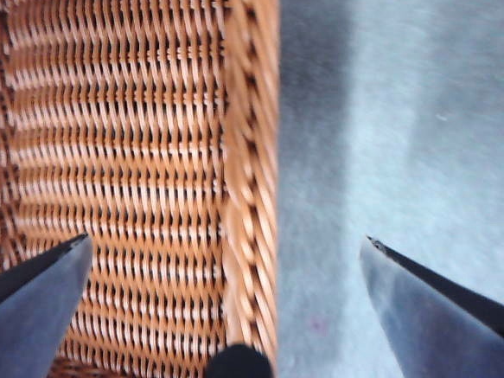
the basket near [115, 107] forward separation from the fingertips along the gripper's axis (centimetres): 8.3
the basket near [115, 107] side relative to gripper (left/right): left
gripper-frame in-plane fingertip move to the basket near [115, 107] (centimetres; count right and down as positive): -6.1, -2.9
